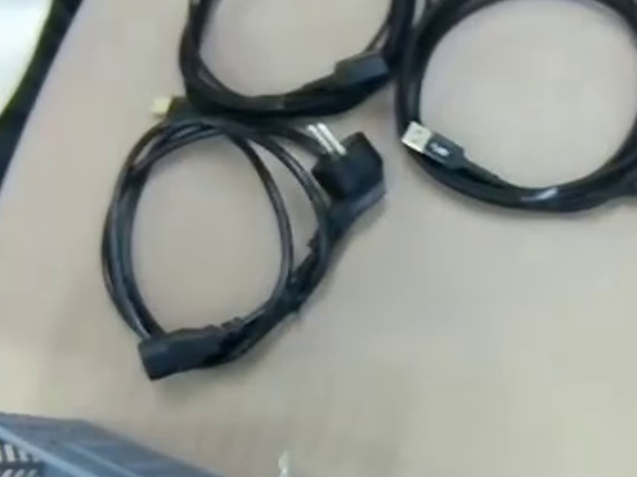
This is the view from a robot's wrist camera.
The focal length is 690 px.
Query: How much distance separates the camera from pixel (12, 313), in mm?
Result: 457
Query: Determine whether pixel (31, 370) is positioned farther from the camera than pixel (605, 360). Answer yes or no.
Result: yes
Query: Let me know the depth of pixel (467, 371). (in mm)
Result: 363
Query: What's the range from the camera to pixel (624, 101), in mm?
Result: 374
